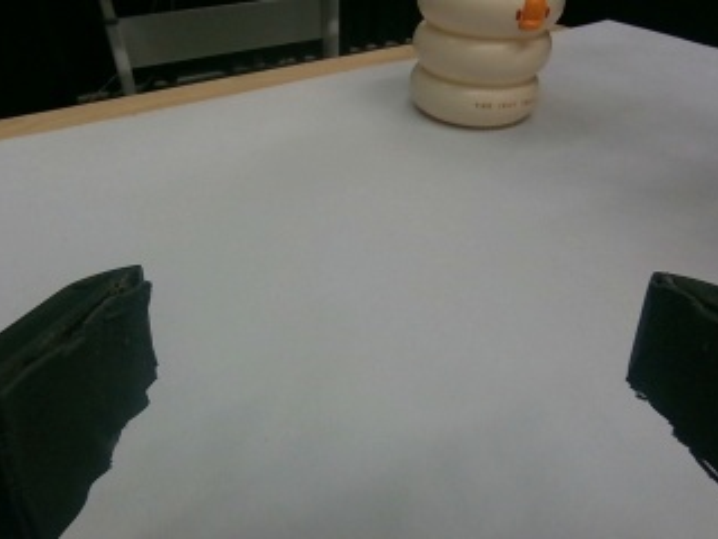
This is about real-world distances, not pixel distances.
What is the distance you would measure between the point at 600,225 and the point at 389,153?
14.3cm

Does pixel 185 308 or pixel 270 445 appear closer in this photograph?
pixel 270 445

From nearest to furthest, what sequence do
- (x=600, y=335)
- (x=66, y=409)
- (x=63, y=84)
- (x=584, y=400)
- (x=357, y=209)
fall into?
(x=66, y=409) < (x=584, y=400) < (x=600, y=335) < (x=357, y=209) < (x=63, y=84)

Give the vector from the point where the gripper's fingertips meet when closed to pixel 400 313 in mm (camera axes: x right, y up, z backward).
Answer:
(12, -13, -112)

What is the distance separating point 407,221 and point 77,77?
1821 mm

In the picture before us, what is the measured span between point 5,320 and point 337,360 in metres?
0.150

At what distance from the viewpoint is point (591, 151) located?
35.4 centimetres

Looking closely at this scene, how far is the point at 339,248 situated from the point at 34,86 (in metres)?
1.656

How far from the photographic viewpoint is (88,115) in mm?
419

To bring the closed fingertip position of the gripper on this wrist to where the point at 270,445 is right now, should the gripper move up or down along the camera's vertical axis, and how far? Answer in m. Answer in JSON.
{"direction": "down", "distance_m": 0.056}

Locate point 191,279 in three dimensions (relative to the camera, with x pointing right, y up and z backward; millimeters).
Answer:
(-83, -5, -238)

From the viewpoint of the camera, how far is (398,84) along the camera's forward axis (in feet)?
1.454

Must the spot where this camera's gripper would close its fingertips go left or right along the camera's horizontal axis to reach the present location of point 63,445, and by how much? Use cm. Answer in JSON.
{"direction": "left", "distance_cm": 4.5}

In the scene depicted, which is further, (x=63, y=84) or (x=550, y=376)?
(x=63, y=84)

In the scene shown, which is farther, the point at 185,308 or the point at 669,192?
the point at 669,192

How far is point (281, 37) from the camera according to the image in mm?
1736

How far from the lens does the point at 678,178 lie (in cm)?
32.7

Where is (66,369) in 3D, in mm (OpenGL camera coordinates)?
(-38, -13, -62)

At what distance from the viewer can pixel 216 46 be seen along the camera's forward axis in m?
1.644

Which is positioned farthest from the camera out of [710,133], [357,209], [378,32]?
[378,32]

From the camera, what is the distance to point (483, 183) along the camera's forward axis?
1.035ft

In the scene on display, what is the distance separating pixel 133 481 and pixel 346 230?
16.1 cm

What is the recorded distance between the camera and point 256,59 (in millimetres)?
2118

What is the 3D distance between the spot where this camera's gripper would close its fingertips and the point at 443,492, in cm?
8.6

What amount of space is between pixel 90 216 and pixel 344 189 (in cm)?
15.0

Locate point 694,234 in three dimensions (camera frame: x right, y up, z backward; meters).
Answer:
(0.190, 0.020, -0.280)

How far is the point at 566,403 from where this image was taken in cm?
19.2
